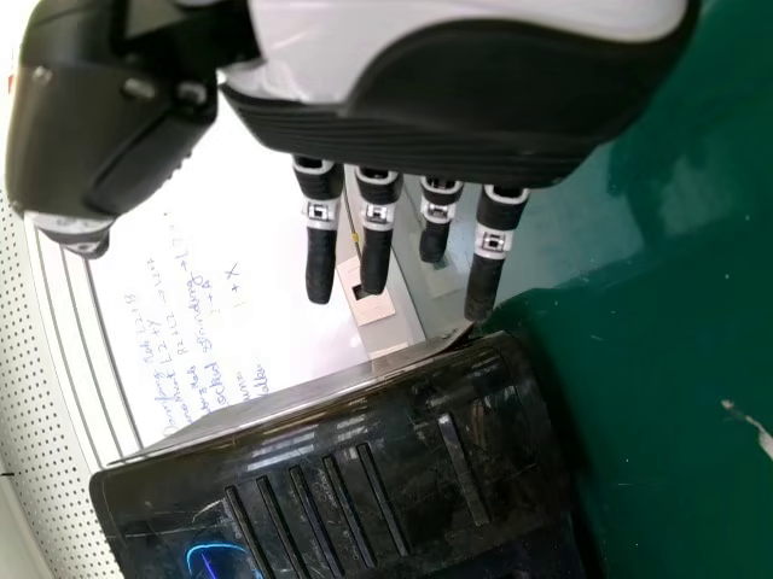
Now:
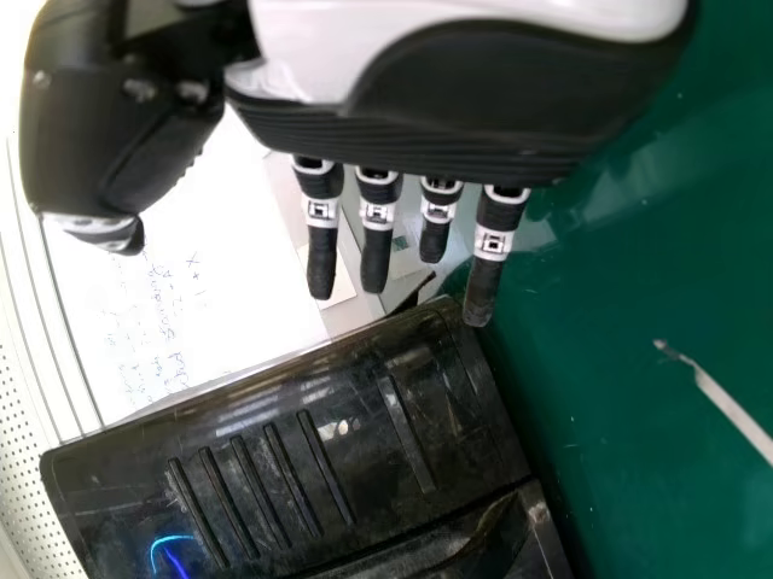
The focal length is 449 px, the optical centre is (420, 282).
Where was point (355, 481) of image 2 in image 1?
[411, 513]
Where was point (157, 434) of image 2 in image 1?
[214, 462]
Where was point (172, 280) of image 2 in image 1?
[211, 291]
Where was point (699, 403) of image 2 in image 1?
[759, 458]
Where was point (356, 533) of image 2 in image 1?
[409, 563]
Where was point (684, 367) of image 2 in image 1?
[749, 427]
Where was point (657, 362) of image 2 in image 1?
[722, 420]
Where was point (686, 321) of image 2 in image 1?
[755, 384]
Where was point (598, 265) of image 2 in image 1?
[671, 323]
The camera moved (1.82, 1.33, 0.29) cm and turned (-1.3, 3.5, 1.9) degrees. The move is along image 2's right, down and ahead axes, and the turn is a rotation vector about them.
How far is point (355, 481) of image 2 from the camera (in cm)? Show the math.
In image 1: (411, 513)
Lens distortion: too large to triangulate
Depth by eye ~ 20.8 cm
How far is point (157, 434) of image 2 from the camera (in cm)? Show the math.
In image 1: (214, 462)
Lens distortion: too large to triangulate
Depth by eye ~ 19.3 cm
